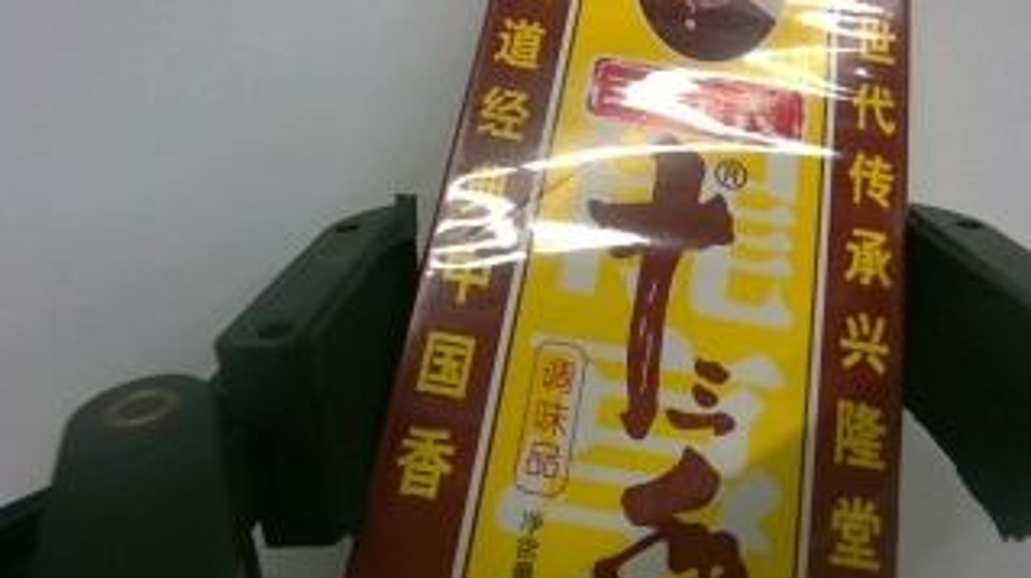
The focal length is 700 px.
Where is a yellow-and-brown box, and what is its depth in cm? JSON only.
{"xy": [635, 518], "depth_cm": 7.3}
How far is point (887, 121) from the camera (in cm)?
9.1
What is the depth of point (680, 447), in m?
0.076
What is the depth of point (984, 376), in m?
0.068
